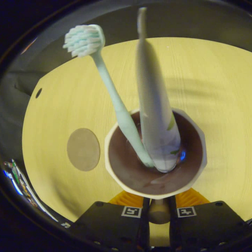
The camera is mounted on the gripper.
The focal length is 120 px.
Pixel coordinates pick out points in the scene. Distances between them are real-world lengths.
> How far does point (187,77) sit from point (212,197)? A rough figure will do. Write numbers in words.
two hundred seventy-four millimetres
> quick q: point (233,101) under 80 millimetres from the cam?
no
> Of the two, point (212,197) and point (187,77), which is closest to the camera?
point (212,197)
> Calculate the distance from point (106,57) to point (187,91). A rough figure will do. Write numbers in words.
two hundred sixty-two millimetres
> what is distance of point (106,57) to the camera
A rough figure will do. Write numbers in words.
two hundred eighty-eight millimetres
> From this vantage point, how far off is point (206,95)? A rough figure will do. Write numbers in words.
one hundred seventy-two millimetres
